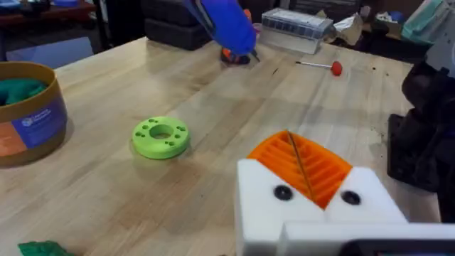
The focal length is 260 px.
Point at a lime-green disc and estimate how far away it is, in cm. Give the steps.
Position in the image: (160, 134)
Endpoints: (132, 137), (189, 137)
Size in pixels = 189 − 132 = 57 px
Actual size ≈ 8.6 cm
Distance from the camera = focal length × actual size / size in pixels = 260 × 8.6 / 57 = 39.2 cm
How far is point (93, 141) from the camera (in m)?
0.41
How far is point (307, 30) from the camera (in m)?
0.76
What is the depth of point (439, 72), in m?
0.34
